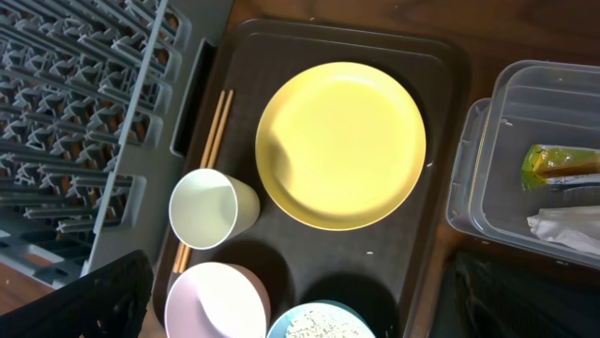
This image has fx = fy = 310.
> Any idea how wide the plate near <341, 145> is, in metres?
roughly 0.186 metres
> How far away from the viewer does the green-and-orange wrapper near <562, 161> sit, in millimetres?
roughly 273 millimetres
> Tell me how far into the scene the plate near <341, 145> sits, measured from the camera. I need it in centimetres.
roughly 34.7 centimetres
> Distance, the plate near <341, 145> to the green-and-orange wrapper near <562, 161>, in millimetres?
roughly 205 millimetres
